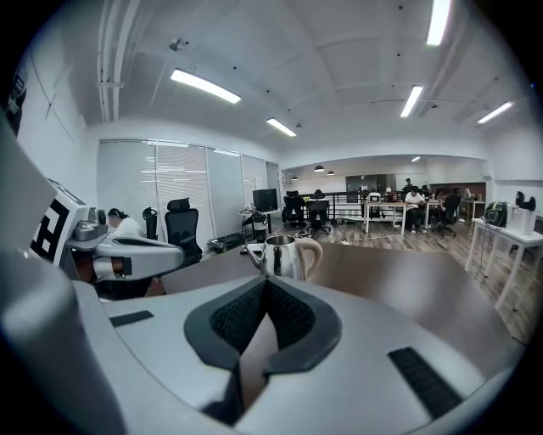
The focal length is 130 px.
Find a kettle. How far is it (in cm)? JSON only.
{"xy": [282, 258], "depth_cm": 36.0}
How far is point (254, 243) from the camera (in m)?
0.855
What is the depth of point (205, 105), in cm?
238.2
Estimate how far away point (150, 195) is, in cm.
180.4
